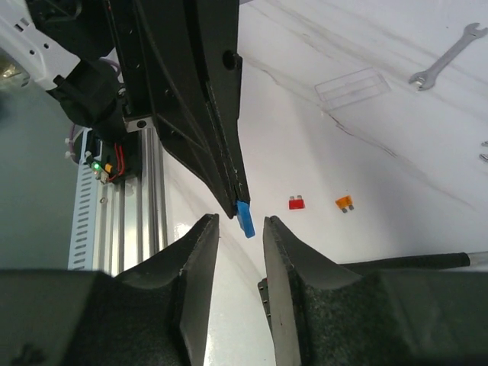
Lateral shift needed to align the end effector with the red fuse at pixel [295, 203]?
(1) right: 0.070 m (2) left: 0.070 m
1
